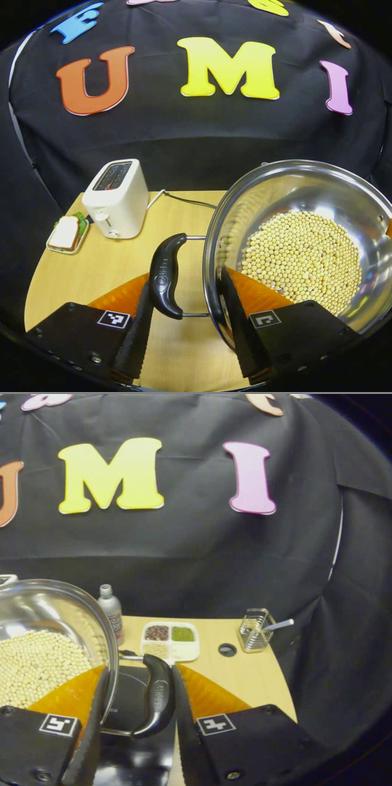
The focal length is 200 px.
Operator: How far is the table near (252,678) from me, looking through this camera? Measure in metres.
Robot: 0.451
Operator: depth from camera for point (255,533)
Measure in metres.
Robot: 0.666
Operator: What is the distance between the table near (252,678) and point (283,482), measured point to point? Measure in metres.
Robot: 0.710
